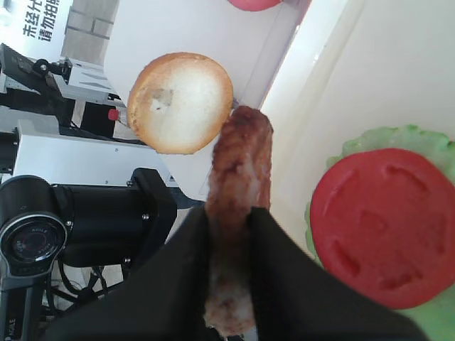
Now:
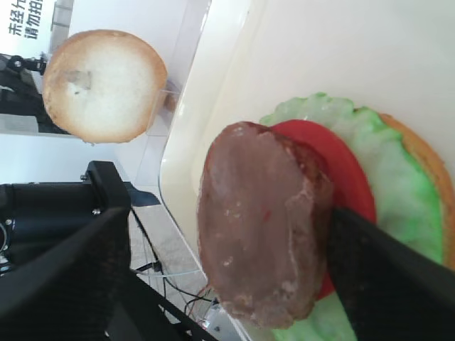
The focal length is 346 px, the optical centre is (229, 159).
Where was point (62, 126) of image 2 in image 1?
[141, 138]
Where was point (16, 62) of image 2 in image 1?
[42, 66]
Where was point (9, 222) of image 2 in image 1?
[69, 223]
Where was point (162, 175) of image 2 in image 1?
hidden
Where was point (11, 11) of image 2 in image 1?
[27, 13]
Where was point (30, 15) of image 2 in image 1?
[45, 18]
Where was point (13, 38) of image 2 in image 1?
[28, 39]
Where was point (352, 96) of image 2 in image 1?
[435, 128]
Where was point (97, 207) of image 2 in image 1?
[147, 213]
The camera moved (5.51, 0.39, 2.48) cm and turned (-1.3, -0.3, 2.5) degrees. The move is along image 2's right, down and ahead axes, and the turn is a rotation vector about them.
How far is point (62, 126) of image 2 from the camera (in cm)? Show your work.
Match in image 1: (141, 138)
Lens distortion: small
Corrected for the turn = (141, 138) rotated by (1.3, 0.3, -2.5) degrees = (142, 134)
Parallax in x = 142 - 62 = 80 px
Pixels from centre = 142 - 229 = -87 px
Depth = (focal length * move right - pixels from centre * move ahead) / parallax = (346 * 5.51 - (-87) * 2.48) / 80 = (1906.46 - (-215.76)) / 80 = 2122.22 / 80 = 26.5 cm
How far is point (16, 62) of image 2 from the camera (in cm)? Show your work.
Match in image 1: (42, 66)
Lens distortion: small
Corrected for the turn = (42, 66) rotated by (1.3, 0.3, -2.5) degrees = (39, 66)
Parallax in x = 39 - 16 = 23 px
Pixels from centre = 39 - 229 = -190 px
Depth = (focal length * move right - pixels from centre * move ahead) / parallax = (346 * 5.51 - (-190) * 2.48) / 23 = (1906.46 - (-471.2)) / 23 = 2377.66 / 23 = 103.4 cm
